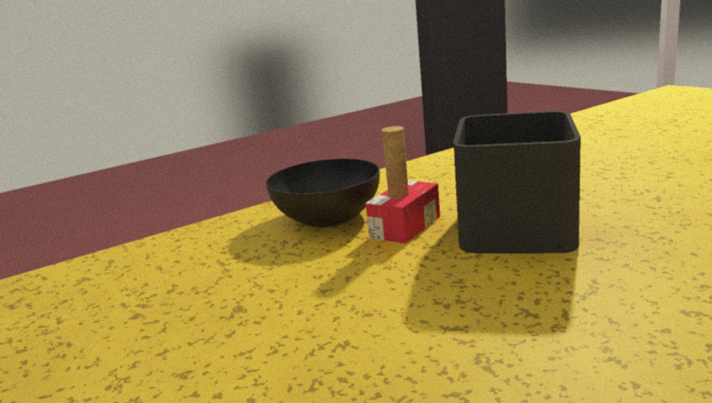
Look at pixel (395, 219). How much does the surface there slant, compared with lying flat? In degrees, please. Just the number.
90
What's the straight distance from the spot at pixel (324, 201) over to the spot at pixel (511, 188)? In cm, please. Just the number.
18.0
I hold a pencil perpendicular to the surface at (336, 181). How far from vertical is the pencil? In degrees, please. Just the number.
58
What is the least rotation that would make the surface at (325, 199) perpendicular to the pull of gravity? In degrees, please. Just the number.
83
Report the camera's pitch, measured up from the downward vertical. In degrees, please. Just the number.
71
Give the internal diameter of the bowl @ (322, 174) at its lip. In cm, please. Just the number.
11.7
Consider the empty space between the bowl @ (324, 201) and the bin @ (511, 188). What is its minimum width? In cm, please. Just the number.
8.4
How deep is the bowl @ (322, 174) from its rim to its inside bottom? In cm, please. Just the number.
4.5
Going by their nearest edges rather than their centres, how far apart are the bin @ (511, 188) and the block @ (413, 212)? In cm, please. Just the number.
2.3
